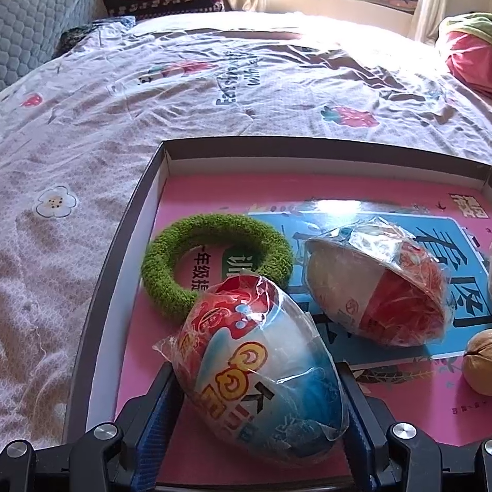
On screen, relative to the tray at pixel (x=119, y=262), is the blue egg toy up or down?
Answer: down
If the tray at pixel (x=119, y=262) were picked up and set down at the blue egg toy, which way would it have moved across the image: left or right?
Answer: right
Does the blue egg toy have a width above 6 cm? Answer yes or no.
Answer: no
Is the blue egg toy a place that the tray at pixel (x=119, y=262) reaches by moving closer to the camera or farther from the camera?
Answer: closer
